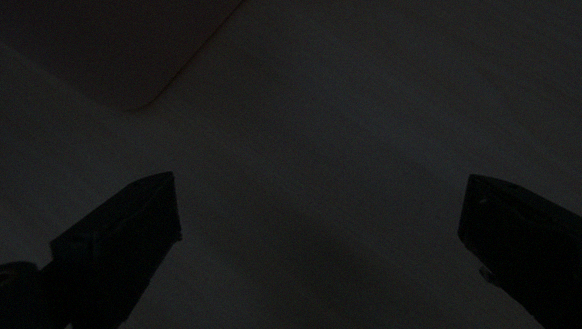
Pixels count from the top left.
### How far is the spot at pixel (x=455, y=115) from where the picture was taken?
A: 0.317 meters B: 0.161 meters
B

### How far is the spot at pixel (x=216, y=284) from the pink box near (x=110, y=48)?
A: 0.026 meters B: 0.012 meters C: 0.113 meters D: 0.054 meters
C

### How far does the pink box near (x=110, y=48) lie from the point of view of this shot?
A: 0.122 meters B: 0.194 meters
A

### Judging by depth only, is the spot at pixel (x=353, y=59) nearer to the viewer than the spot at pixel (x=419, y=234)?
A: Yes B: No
B

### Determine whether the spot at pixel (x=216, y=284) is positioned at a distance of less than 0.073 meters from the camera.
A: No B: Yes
A

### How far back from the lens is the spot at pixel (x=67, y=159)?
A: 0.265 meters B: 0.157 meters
B

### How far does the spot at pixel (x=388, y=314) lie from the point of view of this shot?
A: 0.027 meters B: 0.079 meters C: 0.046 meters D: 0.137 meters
D

